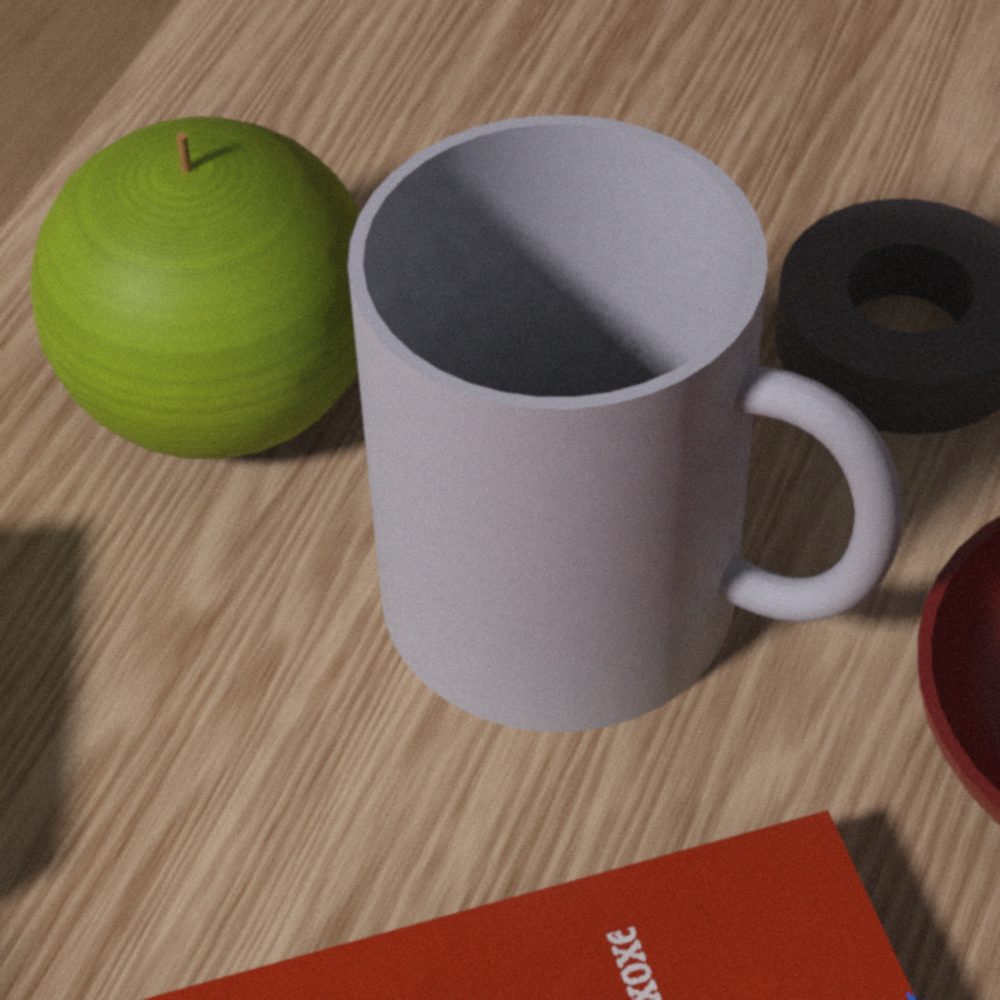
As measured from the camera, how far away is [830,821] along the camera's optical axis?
1.602 ft

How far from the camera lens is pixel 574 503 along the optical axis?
18.16 inches

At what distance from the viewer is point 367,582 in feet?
1.813

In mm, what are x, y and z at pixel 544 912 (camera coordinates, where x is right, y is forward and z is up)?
(9, 476, -85)

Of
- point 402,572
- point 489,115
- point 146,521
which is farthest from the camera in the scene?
point 489,115

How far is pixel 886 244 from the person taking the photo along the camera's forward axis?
59.6 cm

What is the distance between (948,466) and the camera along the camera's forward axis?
57.2 cm

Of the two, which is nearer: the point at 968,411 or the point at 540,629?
the point at 540,629

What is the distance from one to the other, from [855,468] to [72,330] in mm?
187

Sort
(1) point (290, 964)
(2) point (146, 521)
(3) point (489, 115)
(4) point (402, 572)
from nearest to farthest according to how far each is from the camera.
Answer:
(1) point (290, 964) < (4) point (402, 572) < (2) point (146, 521) < (3) point (489, 115)

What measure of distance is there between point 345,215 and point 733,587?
0.128 metres

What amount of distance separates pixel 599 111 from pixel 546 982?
286mm

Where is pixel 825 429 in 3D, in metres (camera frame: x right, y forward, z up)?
(0.065, 0.461, 0.014)

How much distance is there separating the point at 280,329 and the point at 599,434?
0.364 ft

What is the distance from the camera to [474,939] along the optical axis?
18.59 inches

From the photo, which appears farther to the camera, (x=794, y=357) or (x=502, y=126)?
(x=794, y=357)

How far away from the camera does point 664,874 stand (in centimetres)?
48.1

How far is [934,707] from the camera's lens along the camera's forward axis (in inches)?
19.33

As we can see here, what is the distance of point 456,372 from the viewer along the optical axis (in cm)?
54.0

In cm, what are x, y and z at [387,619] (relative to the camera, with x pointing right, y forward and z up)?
(-2.6, 54.0, -2.8)

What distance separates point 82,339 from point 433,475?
0.358ft

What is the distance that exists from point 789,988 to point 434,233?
17.7 cm

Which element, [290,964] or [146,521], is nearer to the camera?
[290,964]
